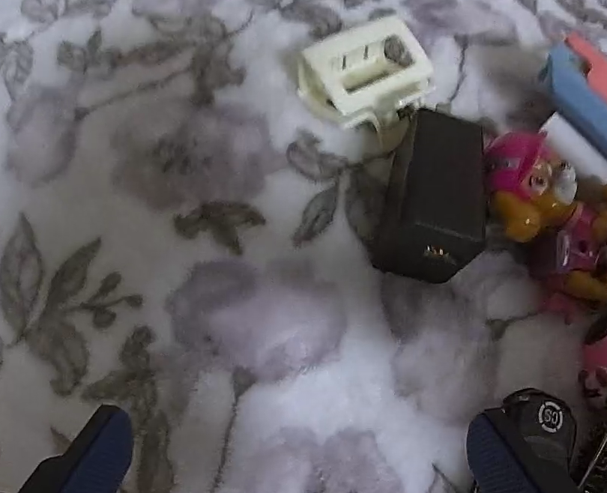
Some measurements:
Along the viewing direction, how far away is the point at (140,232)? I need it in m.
0.177m.
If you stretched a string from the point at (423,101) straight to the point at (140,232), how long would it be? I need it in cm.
13.7cm.
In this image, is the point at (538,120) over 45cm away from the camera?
No.
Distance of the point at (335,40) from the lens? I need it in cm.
17.7cm.
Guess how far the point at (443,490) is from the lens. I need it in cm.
14.6cm.
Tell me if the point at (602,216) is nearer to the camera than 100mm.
No.
